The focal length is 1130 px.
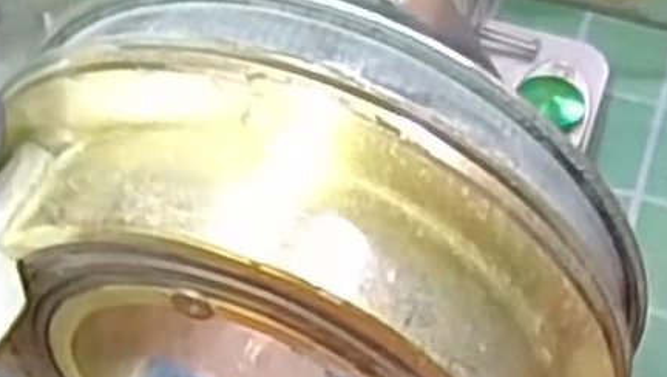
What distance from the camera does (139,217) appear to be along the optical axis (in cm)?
16.3

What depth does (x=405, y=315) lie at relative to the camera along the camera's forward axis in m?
0.160

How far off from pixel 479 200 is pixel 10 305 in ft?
0.241

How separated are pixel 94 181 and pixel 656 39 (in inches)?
12.69

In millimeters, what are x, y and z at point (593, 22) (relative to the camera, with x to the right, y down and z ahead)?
(104, -66, 443)

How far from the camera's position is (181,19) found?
17.6 cm

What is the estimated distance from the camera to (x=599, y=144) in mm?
432

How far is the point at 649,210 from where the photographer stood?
40.6cm

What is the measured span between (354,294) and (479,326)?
2.3 cm

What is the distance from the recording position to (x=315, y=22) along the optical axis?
0.557 ft

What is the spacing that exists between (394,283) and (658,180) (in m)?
0.282

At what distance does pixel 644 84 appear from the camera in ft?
1.457

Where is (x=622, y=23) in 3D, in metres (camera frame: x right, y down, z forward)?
(0.115, -0.066, 0.442)

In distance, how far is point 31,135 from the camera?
18.9cm

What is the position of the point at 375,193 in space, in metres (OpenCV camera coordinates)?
(0.006, 0.001, 0.167)

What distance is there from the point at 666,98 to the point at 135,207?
317 mm

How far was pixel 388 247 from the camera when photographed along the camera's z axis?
0.536 feet
